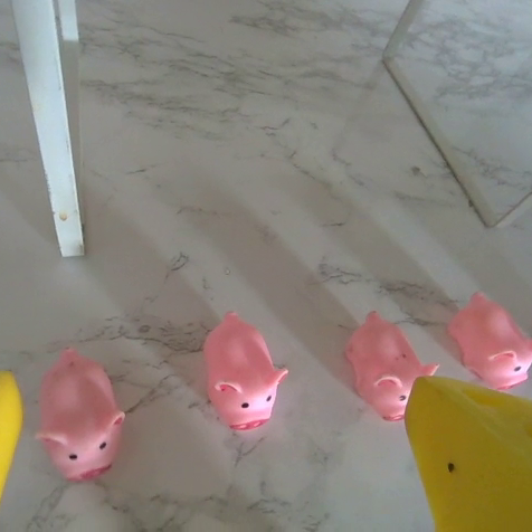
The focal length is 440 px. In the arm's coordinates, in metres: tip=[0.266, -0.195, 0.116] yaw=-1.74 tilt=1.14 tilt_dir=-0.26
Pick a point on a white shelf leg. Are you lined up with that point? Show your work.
White shelf leg: pixel (53, 130)
Where the gripper would land, going straight down: (163, 477)
Offset right in the picture: about -0.058 m
Offset up in the picture: about 0.103 m
Picture right, in the arm's axes = (cos(yaw), sin(yaw)) = (cos(-1.74), sin(-1.74)) = (-0.168, -0.986)
Picture up, in the arm's axes = (-sin(yaw), cos(yaw)) = (0.986, -0.168)
Move = offset right * picture right + offset up * picture up = -0.058 * (-0.168, -0.986) + 0.103 * (0.986, -0.168) = (0.111, 0.040) m
New position = tip + move = (0.266, -0.195) + (0.111, 0.040) = (0.377, -0.155) m
Length of the move = sqrt(0.111^2 + 0.040^2) = 0.118 m
Lined up (within 0.02 m)? 0.118 >= 0.02, so no
